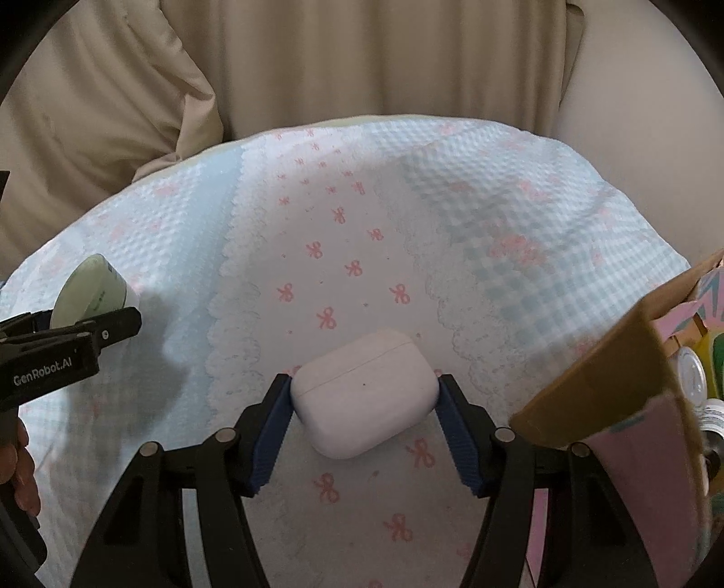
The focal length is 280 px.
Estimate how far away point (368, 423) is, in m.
0.09
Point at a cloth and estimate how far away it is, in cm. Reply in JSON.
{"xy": [344, 253], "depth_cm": 19.0}
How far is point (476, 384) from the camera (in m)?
0.13
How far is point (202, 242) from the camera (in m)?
0.21
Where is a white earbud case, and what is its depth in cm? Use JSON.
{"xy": [365, 391], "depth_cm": 9.8}
